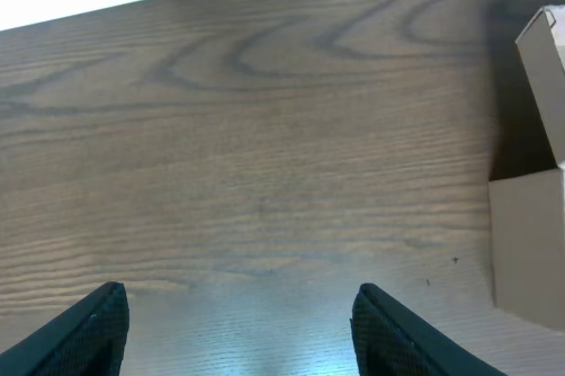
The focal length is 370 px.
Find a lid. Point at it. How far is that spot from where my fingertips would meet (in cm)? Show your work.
Where the fingertips would meet: at (232, 303), depth: about 9.5 cm
Lid: at (555, 42), depth: about 31.8 cm
Ahead = object depth - fingertip depth = 31.8 - 9.5 = 22.3 cm
Right of the fingertips: about 28.1 cm
Down from the fingertips: about -15.0 cm
Distance = sqrt(ahead^2 + right^2 + down^2) = sqrt(22.3^2 + 28.1^2 + (-15.0)^2) = 38.9 cm
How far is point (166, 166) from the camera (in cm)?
42.6
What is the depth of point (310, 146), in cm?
41.5
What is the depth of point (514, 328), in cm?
37.4
